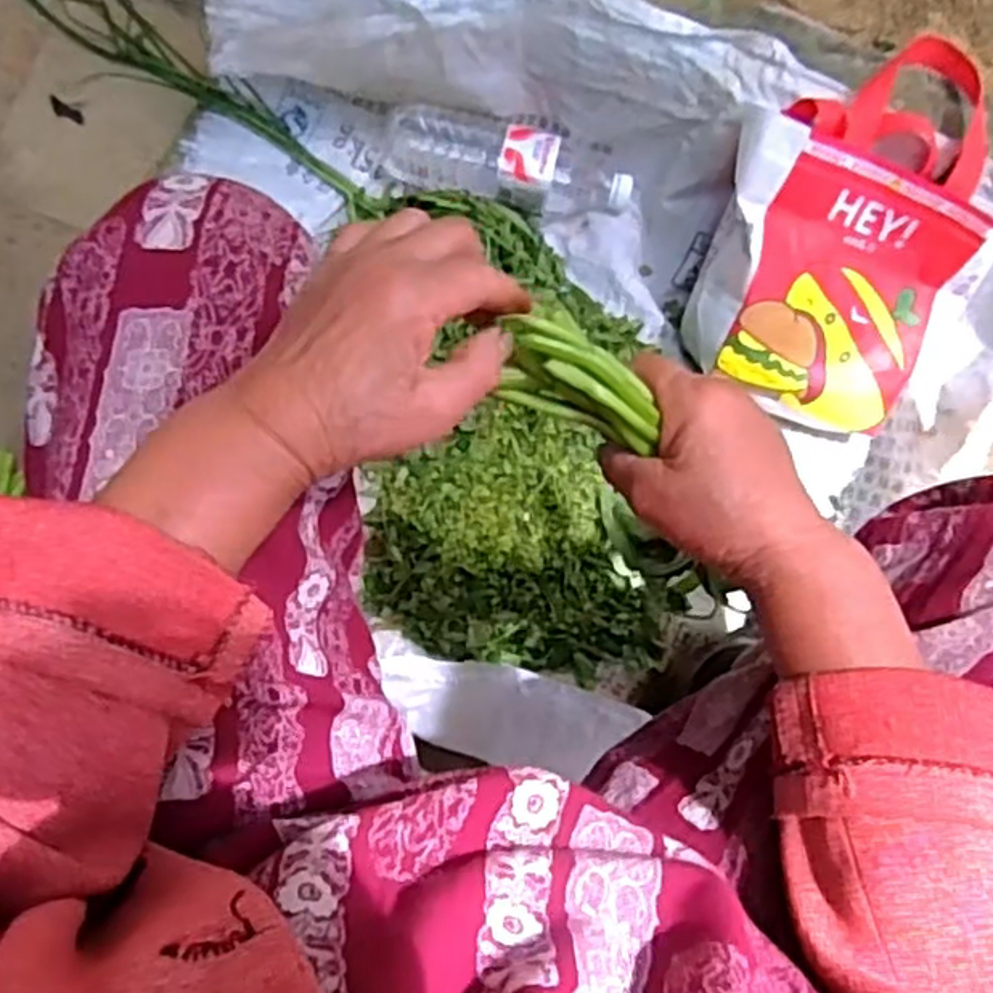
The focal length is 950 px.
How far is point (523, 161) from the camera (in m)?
0.81
